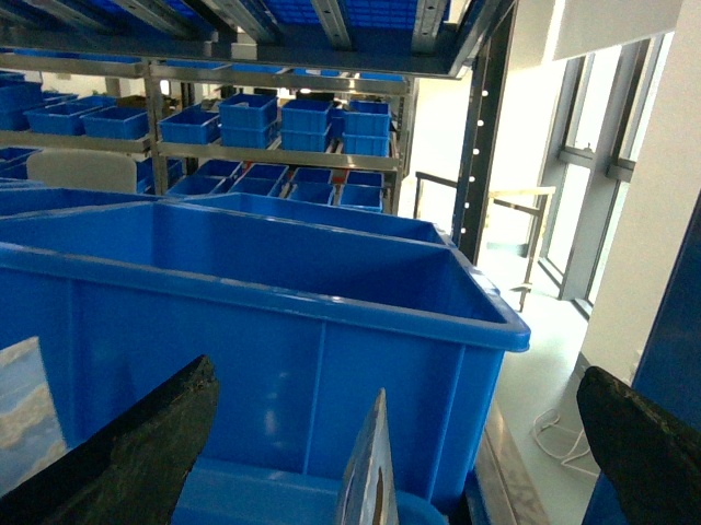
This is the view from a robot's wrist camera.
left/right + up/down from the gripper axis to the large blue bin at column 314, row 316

left: 4.2 cm; down: 10.9 cm

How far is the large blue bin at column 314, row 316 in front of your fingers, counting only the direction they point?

16.9 cm

